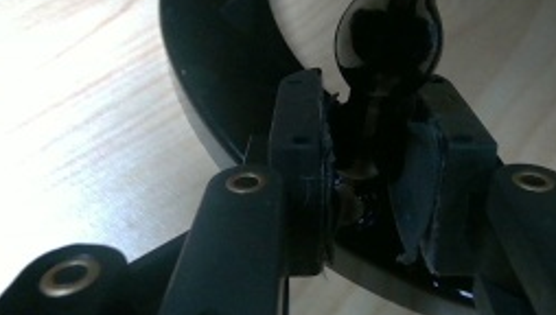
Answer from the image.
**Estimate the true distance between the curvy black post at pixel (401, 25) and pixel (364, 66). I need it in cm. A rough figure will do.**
1 cm.

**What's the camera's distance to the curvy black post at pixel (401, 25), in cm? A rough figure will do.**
8 cm.

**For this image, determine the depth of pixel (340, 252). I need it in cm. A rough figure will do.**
11 cm.

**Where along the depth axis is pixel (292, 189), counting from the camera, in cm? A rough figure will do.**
8 cm.

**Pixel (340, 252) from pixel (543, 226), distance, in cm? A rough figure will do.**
5 cm.

